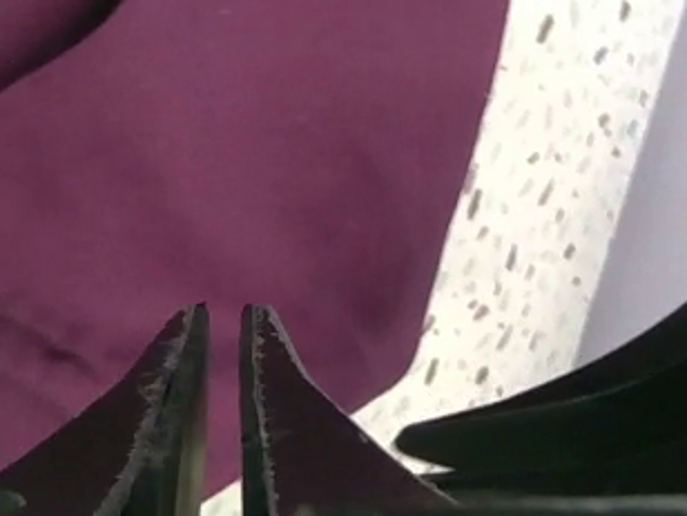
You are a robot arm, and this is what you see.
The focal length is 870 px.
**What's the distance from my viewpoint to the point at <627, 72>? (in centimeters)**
67.4 cm

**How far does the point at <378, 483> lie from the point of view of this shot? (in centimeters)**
7.9 cm

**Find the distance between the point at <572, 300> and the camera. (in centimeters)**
79.9 cm

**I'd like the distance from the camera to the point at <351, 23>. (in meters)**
0.319 m

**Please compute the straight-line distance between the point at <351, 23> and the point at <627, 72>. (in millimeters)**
418 mm

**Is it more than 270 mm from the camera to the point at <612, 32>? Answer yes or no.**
yes

